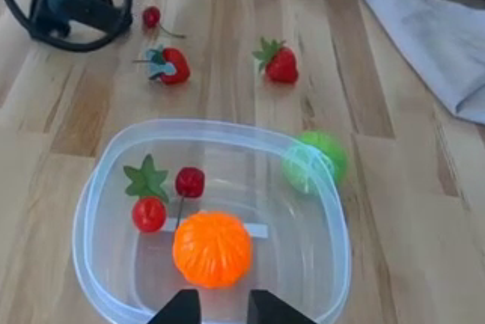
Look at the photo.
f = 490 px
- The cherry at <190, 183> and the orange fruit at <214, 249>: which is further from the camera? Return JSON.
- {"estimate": "cherry"}
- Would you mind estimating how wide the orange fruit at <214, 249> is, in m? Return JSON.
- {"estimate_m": 0.049}
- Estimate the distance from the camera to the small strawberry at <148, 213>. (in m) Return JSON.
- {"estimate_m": 0.343}
